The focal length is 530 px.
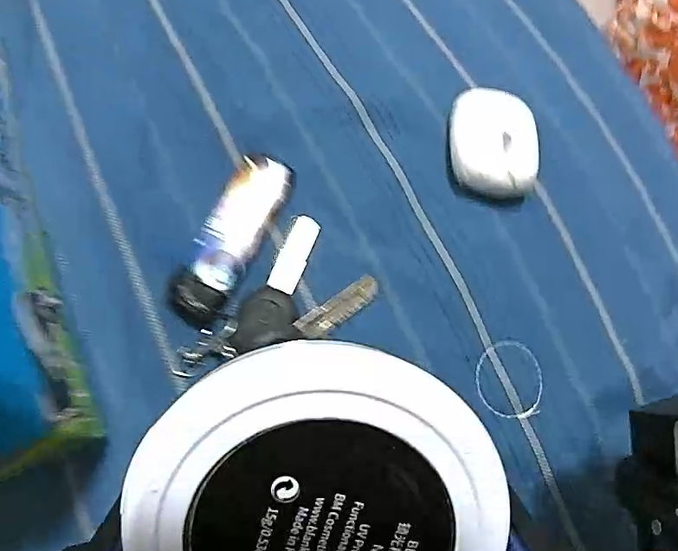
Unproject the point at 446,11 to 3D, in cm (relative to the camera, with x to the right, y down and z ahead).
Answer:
(6.4, -15.8, 28.5)

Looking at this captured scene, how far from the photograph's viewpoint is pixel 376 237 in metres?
0.24

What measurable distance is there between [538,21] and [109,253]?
11.09 inches

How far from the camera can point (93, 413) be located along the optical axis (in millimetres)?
198

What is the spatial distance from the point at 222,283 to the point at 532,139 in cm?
16.4

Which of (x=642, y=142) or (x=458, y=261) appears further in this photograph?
(x=642, y=142)

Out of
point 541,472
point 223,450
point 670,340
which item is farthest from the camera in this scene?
point 670,340

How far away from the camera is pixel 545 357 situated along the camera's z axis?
9.22 inches

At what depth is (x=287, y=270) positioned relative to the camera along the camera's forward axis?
0.762ft

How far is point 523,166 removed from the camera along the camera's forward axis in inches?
9.54

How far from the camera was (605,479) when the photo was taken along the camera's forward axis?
0.726ft

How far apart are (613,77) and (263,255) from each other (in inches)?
9.58

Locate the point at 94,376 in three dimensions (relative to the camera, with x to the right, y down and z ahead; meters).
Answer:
(-0.107, 0.042, 0.212)

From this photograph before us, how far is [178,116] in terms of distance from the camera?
25.0 cm

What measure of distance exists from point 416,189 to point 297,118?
0.221ft

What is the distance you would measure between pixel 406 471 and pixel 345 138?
7.72 inches

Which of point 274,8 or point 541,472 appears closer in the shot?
point 541,472

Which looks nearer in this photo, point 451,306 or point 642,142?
point 451,306

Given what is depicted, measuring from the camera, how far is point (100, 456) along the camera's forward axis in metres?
0.20

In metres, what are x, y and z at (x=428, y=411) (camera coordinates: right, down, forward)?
(0.015, 0.023, 0.087)

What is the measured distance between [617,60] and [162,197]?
289 mm

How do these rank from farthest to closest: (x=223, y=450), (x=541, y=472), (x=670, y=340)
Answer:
(x=670, y=340)
(x=541, y=472)
(x=223, y=450)

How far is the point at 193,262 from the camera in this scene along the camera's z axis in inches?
8.79
